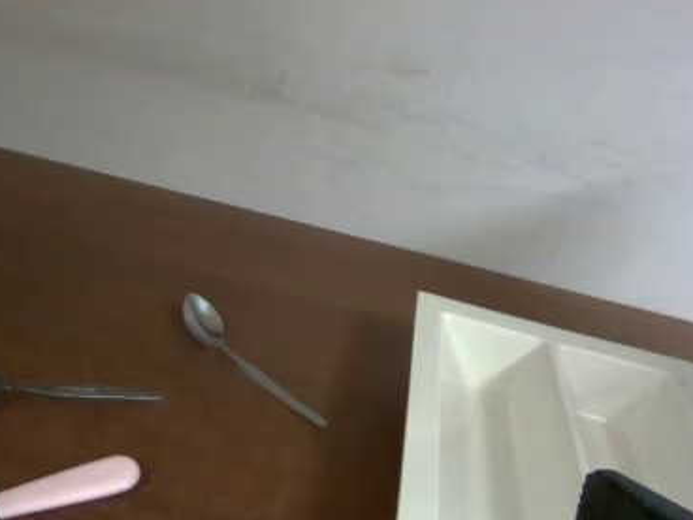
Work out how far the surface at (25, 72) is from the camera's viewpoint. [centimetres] 60.9 centimetres
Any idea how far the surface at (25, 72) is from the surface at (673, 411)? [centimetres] 64.4 centimetres
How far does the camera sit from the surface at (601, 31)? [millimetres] 538 millimetres
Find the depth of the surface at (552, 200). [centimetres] 59.6 centimetres
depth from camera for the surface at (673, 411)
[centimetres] 39.7 centimetres
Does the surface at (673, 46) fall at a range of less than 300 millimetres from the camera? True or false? false
